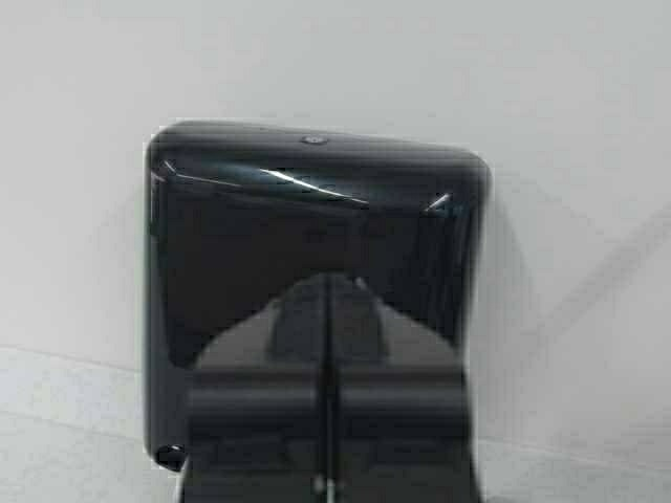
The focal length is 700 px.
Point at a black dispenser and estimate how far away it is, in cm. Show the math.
Location: (315, 209)
Endpoints: (145, 312), (466, 312)
Size in pixels = 466 − 145 = 321 px
True size ≈ 29.2 cm
Distance from the camera = focal length × true size / size in pixels = 700 × 29.2 / 321 = 63.7 cm
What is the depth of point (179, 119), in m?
0.735
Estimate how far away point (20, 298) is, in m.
0.856
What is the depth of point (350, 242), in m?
0.578
